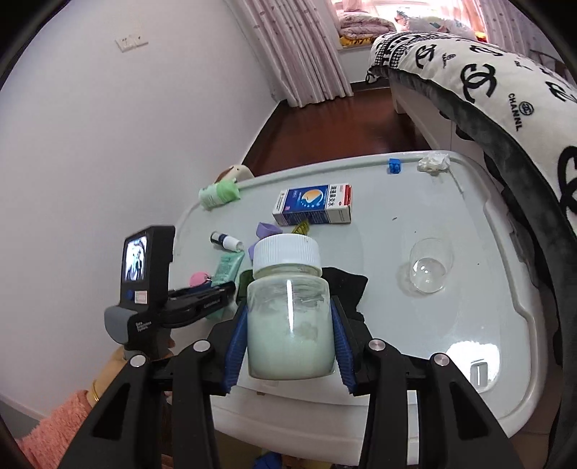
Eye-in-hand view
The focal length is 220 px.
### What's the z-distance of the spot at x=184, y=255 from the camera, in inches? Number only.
16.3

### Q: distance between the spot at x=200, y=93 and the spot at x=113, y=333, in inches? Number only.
44.4

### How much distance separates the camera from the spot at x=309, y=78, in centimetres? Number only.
141.0

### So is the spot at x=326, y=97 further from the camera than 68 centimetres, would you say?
Yes

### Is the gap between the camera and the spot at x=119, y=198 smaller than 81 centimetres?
Yes

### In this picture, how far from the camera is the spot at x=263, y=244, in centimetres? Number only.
12.2

